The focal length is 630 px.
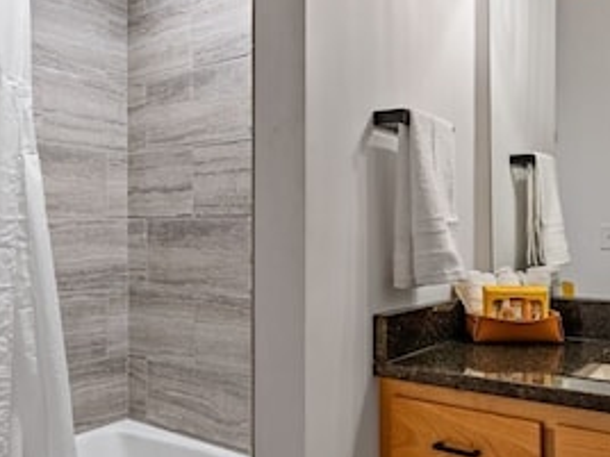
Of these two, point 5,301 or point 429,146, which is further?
point 5,301

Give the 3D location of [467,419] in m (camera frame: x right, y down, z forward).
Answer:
(0.30, 0.35, 1.16)

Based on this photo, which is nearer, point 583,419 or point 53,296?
point 583,419

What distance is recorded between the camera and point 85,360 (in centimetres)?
246

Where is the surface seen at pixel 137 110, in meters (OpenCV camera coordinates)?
(-0.70, -0.49, 2.60)

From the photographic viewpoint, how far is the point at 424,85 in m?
1.48

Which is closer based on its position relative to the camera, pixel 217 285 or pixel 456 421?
pixel 456 421

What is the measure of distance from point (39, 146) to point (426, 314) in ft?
5.34

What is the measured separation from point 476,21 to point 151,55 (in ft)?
4.53

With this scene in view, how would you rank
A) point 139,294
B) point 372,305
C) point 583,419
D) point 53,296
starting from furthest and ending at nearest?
point 139,294 > point 53,296 > point 372,305 > point 583,419

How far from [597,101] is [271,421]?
1.14 metres

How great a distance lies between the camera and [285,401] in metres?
1.14

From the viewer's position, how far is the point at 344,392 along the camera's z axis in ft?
3.96

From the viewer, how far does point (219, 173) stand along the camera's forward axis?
7.62ft

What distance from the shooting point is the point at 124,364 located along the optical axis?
261 cm

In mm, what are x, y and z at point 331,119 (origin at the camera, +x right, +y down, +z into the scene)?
(48, -204, 1184)

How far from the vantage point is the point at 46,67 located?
92.8 inches

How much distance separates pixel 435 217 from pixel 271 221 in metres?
0.35

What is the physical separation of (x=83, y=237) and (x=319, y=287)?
1.60 m

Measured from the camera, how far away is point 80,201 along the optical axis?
8.06 ft

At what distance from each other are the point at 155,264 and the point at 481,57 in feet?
4.90

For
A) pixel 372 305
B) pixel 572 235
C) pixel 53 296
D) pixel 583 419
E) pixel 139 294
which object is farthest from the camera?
pixel 139 294

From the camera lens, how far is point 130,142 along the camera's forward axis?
2.62 metres
